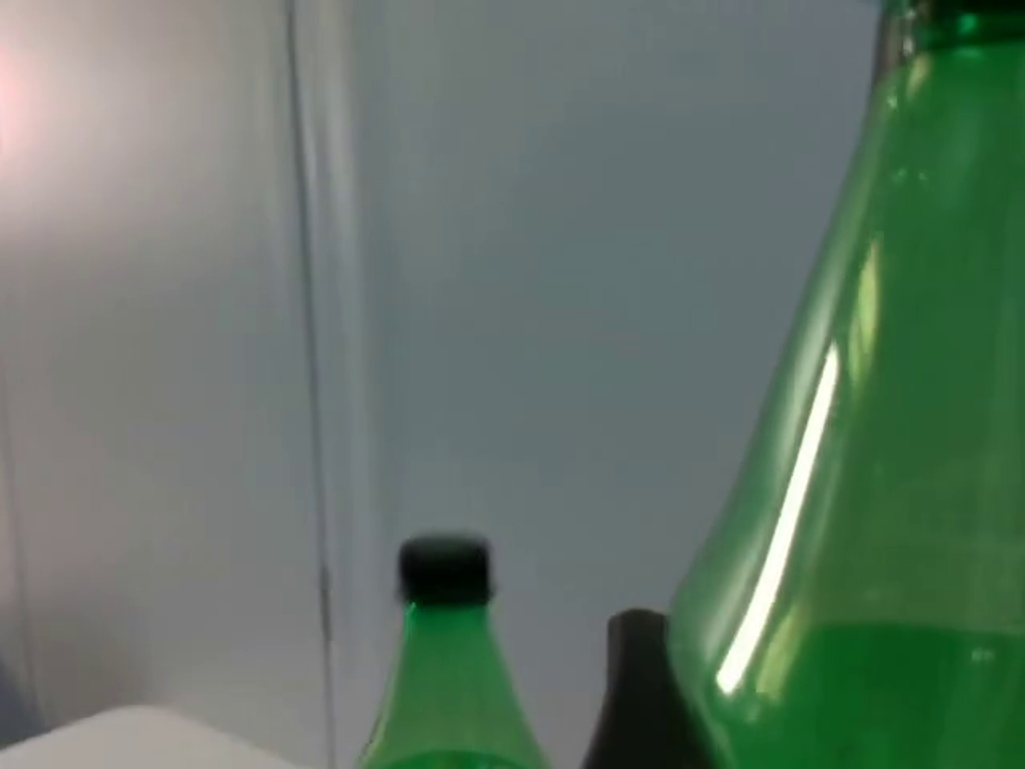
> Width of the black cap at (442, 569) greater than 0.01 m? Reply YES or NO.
YES
